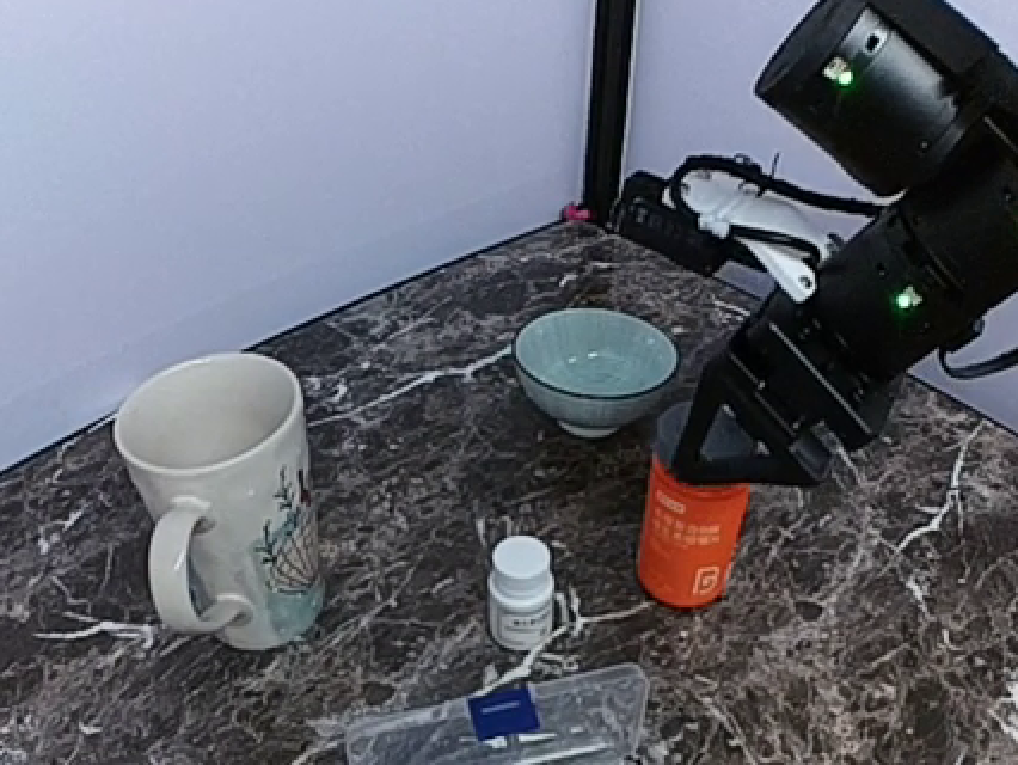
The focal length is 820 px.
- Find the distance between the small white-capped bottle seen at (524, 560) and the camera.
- Roughly 40.2 centimeters from the viewpoint.
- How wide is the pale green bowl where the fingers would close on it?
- 10.5 centimeters or so.
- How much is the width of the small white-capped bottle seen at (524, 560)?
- 3.1 centimeters, roughly.
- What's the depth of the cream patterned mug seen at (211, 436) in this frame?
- About 40.2 centimeters.
